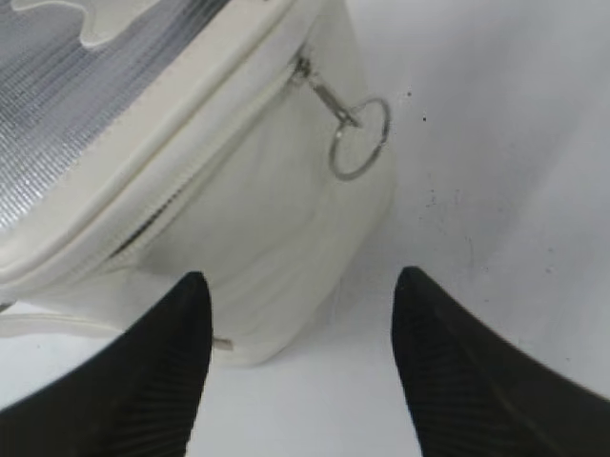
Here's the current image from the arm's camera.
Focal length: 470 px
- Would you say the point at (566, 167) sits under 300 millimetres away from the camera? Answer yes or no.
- yes
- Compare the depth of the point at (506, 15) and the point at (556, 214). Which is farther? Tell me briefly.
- It's the point at (506, 15).
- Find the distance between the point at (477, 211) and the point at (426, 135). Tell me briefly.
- ~39 millimetres
